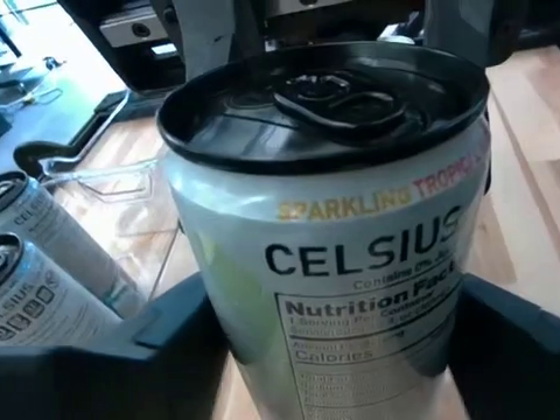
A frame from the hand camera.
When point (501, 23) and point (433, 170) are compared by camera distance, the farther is point (501, 23).
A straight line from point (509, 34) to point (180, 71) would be 12.3 cm long.
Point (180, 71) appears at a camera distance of 16.2 cm.
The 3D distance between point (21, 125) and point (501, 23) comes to 401.7 cm.
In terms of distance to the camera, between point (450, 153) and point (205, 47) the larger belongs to point (205, 47).
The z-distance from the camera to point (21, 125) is 334.5 cm.
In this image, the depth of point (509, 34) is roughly 11.1 cm.
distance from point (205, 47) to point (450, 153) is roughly 8.0 cm
